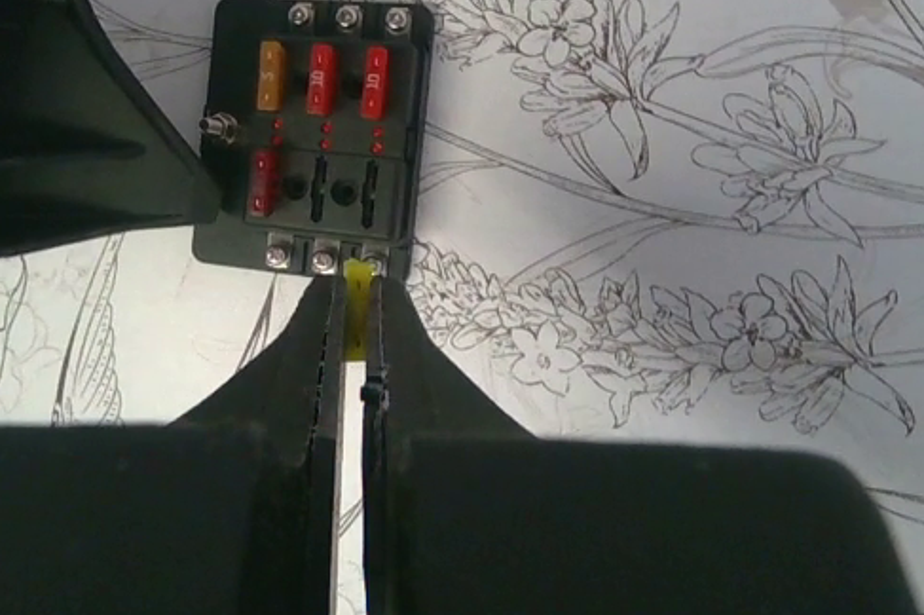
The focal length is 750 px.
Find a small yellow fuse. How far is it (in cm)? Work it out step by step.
Location: (272, 57)
Endpoints: (269, 111), (274, 41)
Span in pixels = sqrt((274 - 269)**2 + (111 - 41)**2) = 70 px
Physical span ~ 2.0 cm
Distance from the camera = focal length * physical span / span in pixels = 750 * 2.0 / 70 = 21.4 cm
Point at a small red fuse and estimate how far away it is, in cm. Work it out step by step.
Location: (372, 107)
Endpoints: (372, 119), (379, 45)
Span in pixels = sqrt((379 - 372)**2 + (119 - 45)**2) = 74 px
Physical span ~ 2.0 cm
Distance from the camera = focal length * physical span / span in pixels = 750 * 2.0 / 74 = 20.3 cm
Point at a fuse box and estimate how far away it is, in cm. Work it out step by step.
Location: (314, 116)
Endpoints: (298, 272), (323, 1)
Span in pixels = sqrt((323 - 298)**2 + (272 - 1)**2) = 272 px
Physical span ~ 8.3 cm
Distance from the camera = focal length * physical span / span in pixels = 750 * 8.3 / 272 = 22.9 cm
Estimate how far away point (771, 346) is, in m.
0.205
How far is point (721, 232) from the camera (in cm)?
20.8
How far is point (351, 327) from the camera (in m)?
0.122
